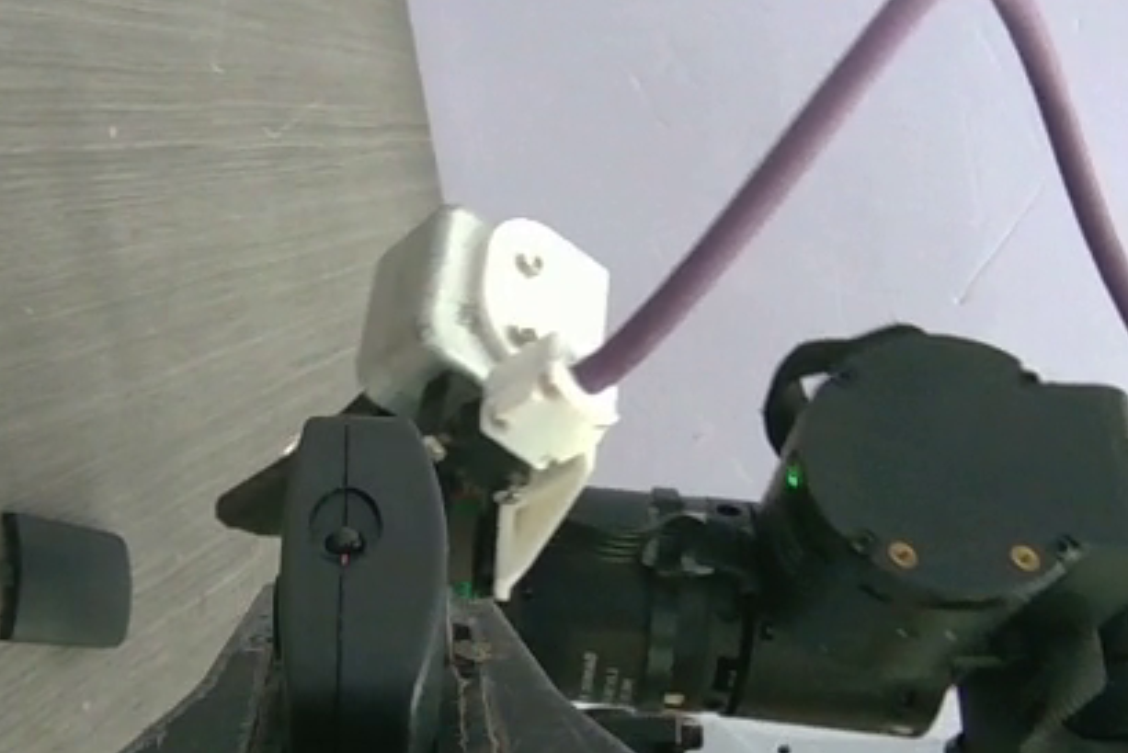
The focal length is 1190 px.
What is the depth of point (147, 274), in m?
0.44
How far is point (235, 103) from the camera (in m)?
0.53
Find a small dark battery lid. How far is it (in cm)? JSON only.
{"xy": [59, 577], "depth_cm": 36.6}
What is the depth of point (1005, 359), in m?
0.23
